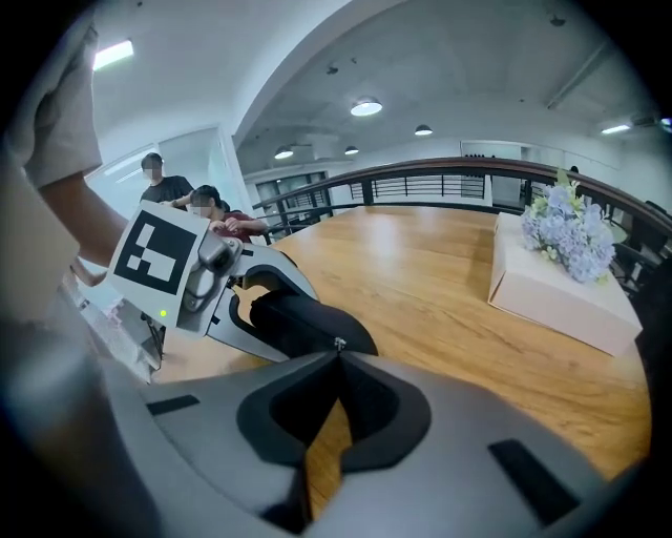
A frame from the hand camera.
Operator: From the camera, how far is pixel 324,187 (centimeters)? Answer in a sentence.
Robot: From the viewpoint of this photo, pixel 324,187 is 118.9 centimeters away.
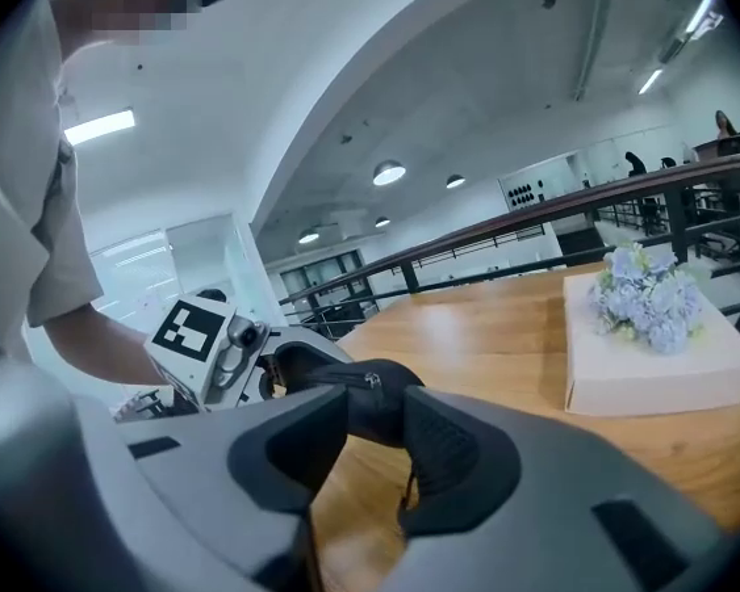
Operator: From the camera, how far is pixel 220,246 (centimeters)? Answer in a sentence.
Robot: From the viewpoint of this photo, pixel 220,246 is 262.0 centimeters away.
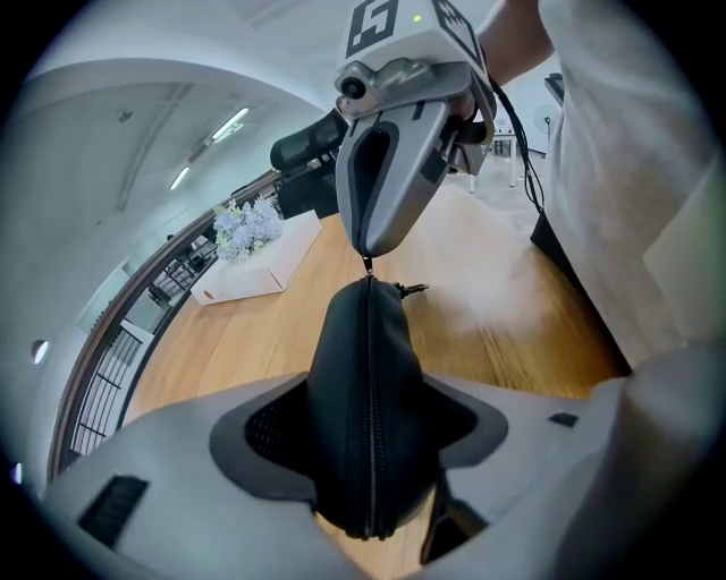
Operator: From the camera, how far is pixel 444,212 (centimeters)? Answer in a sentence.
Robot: From the viewpoint of this photo, pixel 444,212 is 31.9 centimeters away.
